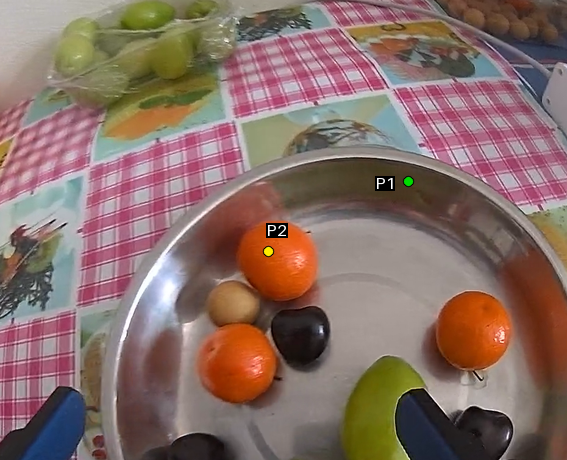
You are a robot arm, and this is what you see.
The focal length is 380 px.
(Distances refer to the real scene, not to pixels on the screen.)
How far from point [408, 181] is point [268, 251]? Point [408, 181] lies at a distance from point [268, 251] of about 3.5 inches.
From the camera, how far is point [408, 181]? The picture puts point [408, 181] at a depth of 7.8 inches.
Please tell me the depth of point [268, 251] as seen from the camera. Relative to the camera, point [268, 251] sits at a depth of 6.8 inches.
